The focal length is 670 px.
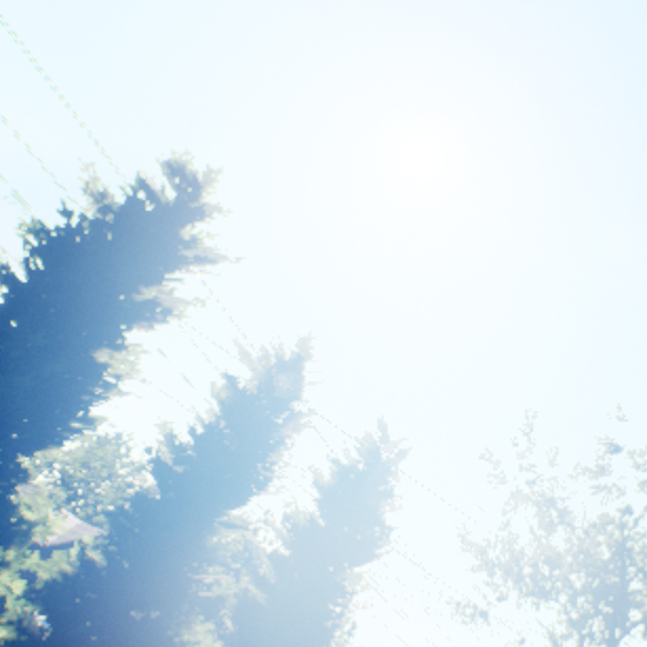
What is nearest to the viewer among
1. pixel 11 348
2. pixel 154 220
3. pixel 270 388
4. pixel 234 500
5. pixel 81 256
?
pixel 11 348

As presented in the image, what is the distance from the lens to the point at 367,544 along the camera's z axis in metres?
20.9

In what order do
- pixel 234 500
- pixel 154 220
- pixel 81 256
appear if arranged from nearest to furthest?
pixel 81 256
pixel 154 220
pixel 234 500

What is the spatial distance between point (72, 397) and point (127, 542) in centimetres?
403

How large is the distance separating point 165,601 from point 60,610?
7.72 ft

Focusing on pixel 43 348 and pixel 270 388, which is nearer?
pixel 43 348

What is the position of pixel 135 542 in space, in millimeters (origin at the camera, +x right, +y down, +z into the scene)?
(-4092, 5038, 15444)

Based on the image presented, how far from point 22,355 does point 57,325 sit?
181 cm

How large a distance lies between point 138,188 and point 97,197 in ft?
3.42

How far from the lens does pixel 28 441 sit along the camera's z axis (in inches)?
530

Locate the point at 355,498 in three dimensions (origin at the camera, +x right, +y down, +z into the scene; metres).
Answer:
(1.14, 5.91, 21.86)

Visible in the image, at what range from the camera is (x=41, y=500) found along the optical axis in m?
13.6

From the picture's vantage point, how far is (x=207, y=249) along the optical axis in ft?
54.3

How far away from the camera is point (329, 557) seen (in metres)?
20.3

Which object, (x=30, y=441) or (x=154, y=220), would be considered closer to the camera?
(x=30, y=441)

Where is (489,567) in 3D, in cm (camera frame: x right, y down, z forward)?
(1051, 1548, 3958)

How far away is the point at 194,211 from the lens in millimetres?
16284

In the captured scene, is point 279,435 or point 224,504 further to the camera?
point 279,435

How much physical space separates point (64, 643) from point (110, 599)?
1.27 metres

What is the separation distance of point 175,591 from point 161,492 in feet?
8.76

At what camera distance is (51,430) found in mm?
13143

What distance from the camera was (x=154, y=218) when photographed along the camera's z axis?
15842mm

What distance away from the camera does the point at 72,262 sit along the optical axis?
1416cm
